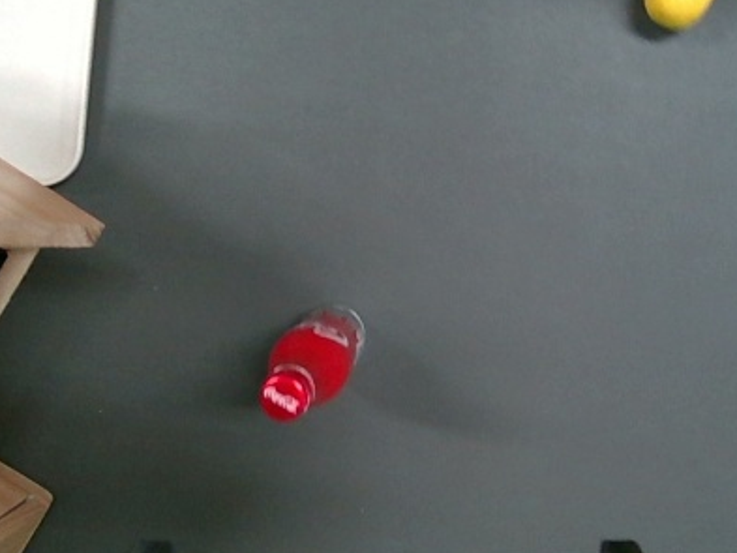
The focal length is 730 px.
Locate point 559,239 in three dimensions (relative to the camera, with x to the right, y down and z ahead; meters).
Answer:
(0.153, -0.030, 0.569)

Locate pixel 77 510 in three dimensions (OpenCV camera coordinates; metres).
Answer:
(-0.244, 0.199, 0.620)

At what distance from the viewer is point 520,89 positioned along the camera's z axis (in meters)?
0.56

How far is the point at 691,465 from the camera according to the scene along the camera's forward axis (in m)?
0.58

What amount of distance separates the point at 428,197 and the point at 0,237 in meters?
0.32

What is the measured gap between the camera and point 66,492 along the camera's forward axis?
619 mm

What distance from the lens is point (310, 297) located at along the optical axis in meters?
0.59

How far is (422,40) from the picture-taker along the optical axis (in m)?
0.56

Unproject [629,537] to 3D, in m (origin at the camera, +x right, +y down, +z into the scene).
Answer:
(0.223, 0.223, 0.590)

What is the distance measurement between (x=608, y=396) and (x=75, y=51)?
50.1 centimetres

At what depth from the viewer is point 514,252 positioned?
22.54 inches

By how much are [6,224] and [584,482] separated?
0.47 metres

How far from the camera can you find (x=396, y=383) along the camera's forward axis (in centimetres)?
59.0

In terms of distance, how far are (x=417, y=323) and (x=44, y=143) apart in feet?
1.06

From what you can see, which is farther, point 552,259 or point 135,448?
point 135,448

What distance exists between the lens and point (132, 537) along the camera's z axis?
2.031ft

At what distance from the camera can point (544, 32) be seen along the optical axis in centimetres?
55.3

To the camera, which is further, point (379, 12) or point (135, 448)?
point (135, 448)

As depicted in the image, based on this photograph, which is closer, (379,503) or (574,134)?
(574,134)

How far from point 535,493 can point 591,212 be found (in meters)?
0.24

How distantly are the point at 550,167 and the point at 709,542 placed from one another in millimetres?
348
